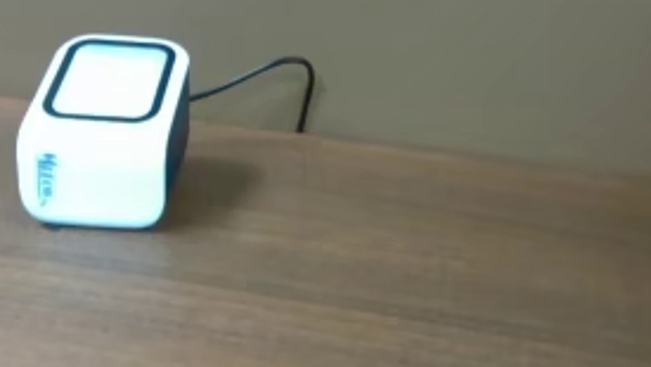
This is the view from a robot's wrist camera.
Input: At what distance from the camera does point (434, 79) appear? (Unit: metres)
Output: 0.602
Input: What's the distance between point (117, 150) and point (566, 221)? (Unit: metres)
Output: 0.299
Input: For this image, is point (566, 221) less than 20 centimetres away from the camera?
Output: No
